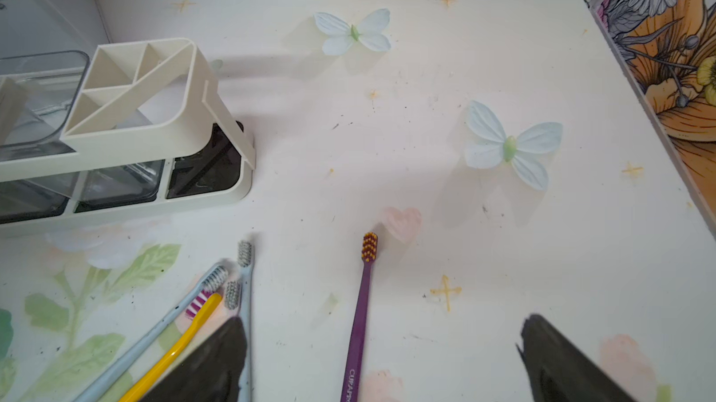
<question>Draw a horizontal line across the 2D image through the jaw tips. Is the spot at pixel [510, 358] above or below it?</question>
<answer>Below.</answer>
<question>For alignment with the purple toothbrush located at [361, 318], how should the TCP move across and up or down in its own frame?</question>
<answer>1.9 cm to the left and 12.8 cm down.</answer>
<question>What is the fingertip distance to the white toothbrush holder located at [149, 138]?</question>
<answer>Roughly 19.5 cm.</answer>
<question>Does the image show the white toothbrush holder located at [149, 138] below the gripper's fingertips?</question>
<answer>No.</answer>
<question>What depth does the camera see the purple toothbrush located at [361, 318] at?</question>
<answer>Roughly 24.1 cm.</answer>
